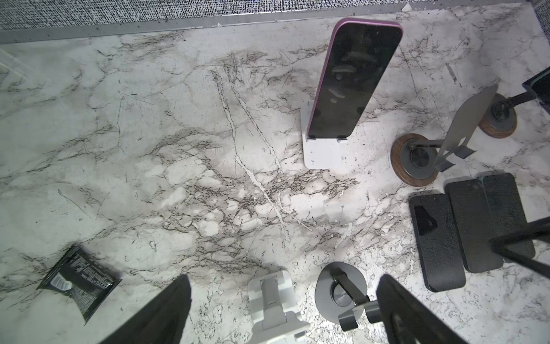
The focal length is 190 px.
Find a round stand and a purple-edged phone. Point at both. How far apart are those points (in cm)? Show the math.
Round stand: pixel (415, 170), depth ≈ 34.3 cm
Purple-edged phone: pixel (363, 43), depth ≈ 19.2 cm
Gap in the image plane ≈ 19.2 cm
Depth gap = 34.3 − 19.2 = 15.1 cm
Distance = √(gap in the image plane² + depth gap²) = √(19.2² + 15.1²) = 24.4 cm
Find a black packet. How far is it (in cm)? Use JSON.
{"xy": [77, 277], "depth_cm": 24.6}
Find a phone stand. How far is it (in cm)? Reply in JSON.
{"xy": [321, 149], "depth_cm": 33.1}
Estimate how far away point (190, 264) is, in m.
0.284
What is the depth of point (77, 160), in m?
0.291
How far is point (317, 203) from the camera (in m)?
0.322
